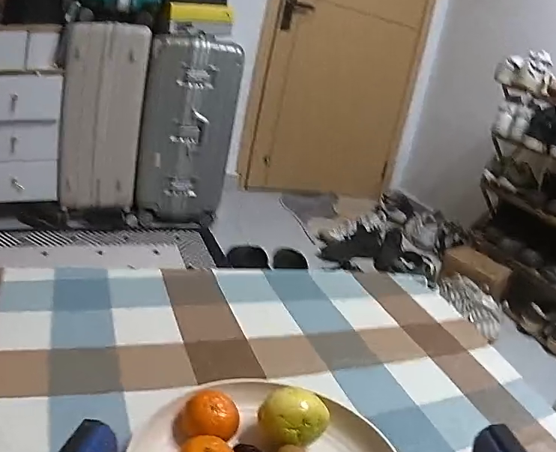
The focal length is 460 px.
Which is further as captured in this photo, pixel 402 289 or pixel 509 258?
pixel 509 258

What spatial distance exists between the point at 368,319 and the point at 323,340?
9.8 cm

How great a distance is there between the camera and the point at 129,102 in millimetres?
1888

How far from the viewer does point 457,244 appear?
2272mm

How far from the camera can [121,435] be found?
1.201ft

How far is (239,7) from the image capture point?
2473mm

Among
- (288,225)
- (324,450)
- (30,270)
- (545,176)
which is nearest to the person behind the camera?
(324,450)

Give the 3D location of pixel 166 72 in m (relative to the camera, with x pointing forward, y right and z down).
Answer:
(1.862, -0.470, -0.665)

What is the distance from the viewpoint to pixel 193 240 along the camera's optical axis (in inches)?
81.74

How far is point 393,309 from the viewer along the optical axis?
26.70 inches

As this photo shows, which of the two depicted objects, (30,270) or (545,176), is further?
(545,176)

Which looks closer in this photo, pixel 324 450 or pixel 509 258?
pixel 324 450

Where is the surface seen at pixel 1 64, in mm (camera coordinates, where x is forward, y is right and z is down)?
(1598, -1143, -716)

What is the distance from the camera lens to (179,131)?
6.472 feet

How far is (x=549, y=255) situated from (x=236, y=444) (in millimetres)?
1887

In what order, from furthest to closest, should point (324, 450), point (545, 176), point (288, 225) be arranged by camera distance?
point (288, 225), point (545, 176), point (324, 450)

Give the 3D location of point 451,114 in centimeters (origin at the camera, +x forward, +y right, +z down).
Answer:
(276.9, 109.5, -74.5)

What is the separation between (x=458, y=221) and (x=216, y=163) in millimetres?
1492

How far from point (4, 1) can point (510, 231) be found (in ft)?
8.488

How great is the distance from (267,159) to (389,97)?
36.73 inches

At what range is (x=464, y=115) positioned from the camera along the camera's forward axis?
266.3 cm

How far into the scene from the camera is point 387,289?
0.742 m

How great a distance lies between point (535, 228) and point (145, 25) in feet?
6.470
